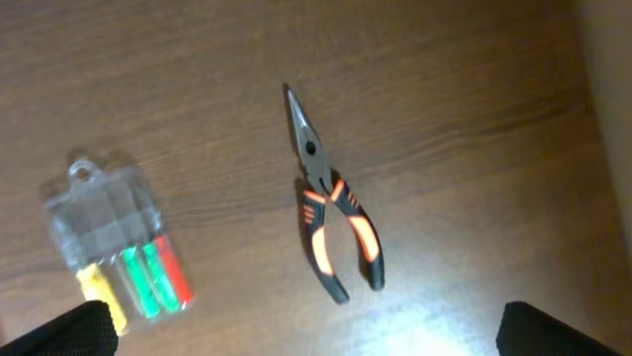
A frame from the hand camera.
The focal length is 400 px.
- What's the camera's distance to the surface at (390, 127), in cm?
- About 31.9 cm from the camera.
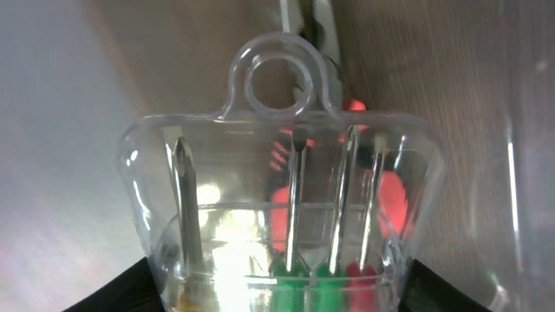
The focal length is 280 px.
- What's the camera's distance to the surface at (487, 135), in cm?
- About 12.6 cm from the camera.
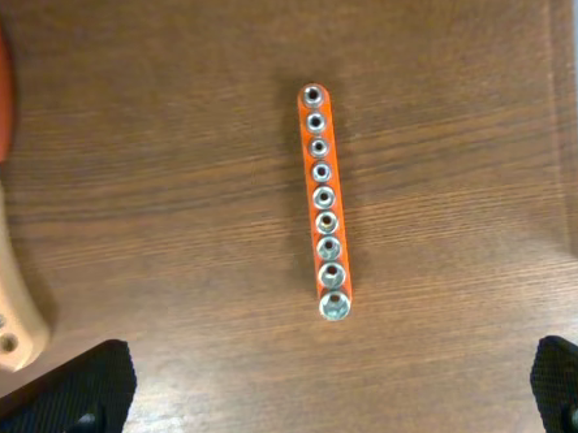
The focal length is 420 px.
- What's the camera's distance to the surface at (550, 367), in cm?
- About 8.4 cm from the camera.
